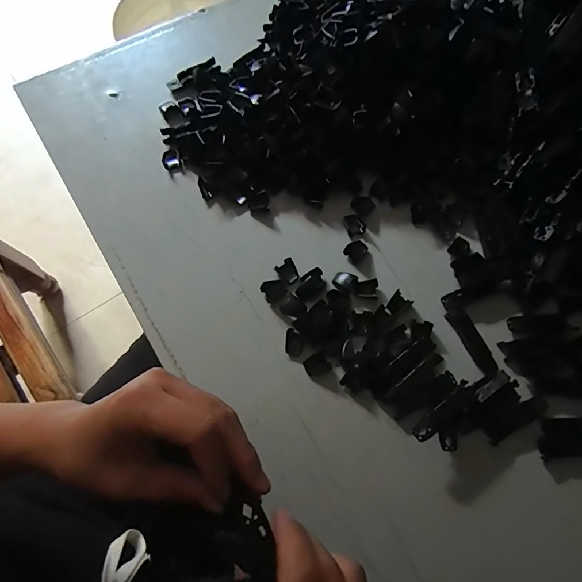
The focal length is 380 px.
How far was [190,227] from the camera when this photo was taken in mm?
392

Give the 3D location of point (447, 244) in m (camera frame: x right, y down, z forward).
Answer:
(0.160, -0.047, 0.390)

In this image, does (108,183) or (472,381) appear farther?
(108,183)

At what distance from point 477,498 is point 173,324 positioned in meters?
0.307

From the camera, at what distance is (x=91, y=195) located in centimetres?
39.7

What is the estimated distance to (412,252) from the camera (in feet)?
1.274

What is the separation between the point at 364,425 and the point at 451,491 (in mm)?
88

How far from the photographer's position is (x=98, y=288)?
3.073 feet

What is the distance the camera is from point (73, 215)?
3.314ft

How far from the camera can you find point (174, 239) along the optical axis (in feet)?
1.270

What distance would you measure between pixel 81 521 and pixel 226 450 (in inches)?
11.87

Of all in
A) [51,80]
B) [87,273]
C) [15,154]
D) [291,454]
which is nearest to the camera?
[291,454]

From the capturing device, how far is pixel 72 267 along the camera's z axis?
1.011 m

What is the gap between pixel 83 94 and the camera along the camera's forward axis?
0.436 metres

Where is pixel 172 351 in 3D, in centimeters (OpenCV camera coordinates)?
(-10.8, 5.5, 34.9)

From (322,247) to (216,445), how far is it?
0.770 feet

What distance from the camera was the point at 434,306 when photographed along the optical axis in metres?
0.367

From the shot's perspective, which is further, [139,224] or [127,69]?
[127,69]

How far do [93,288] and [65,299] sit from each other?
6.6 cm

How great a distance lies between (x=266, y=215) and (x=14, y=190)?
3.253 ft

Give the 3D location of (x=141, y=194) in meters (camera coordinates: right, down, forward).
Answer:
(-0.156, -0.101, 0.396)

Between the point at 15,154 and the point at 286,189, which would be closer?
the point at 286,189

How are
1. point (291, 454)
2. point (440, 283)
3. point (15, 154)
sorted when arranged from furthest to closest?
point (15, 154) > point (440, 283) > point (291, 454)
